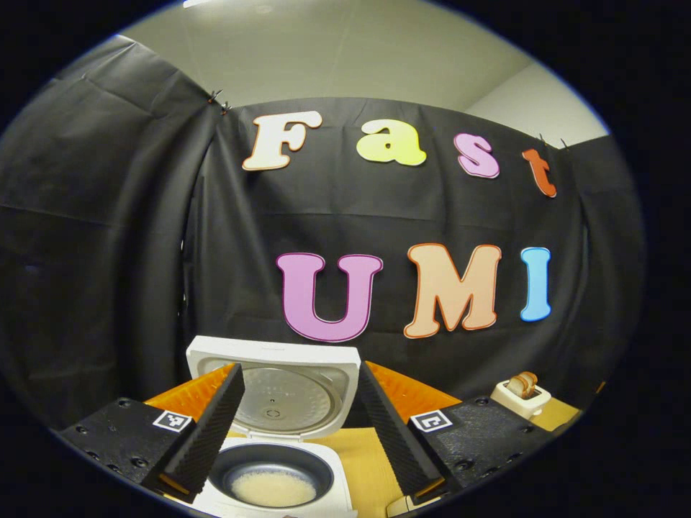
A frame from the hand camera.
Checking: how far is the point at [287, 422] from my camera right now? Answer in centimetres.
27.2 centimetres
closer to camera: the point at [377, 155] or the point at [106, 275]?
The point at [106, 275]
Depth to the point at [368, 293], please. Answer in centimetres.
62.5 centimetres
Is the point at [174, 150] at a shallower depth than the point at [432, 140]?
Yes
depth from camera for the point at [365, 114]
Answer in centimetres.
69.3 centimetres
The point at [368, 293] is how far from the point at [106, 275]? Answer in centimetres.
67.0 centimetres
